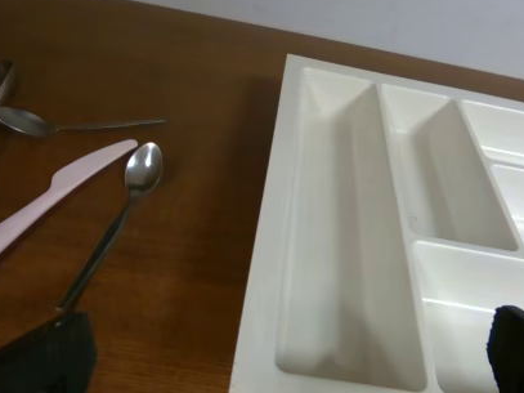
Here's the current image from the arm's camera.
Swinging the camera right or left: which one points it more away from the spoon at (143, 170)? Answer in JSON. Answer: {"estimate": "right"}
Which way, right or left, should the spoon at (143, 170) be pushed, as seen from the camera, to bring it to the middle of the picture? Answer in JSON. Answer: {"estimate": "right"}
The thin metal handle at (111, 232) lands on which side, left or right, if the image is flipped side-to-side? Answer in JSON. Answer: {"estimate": "right"}
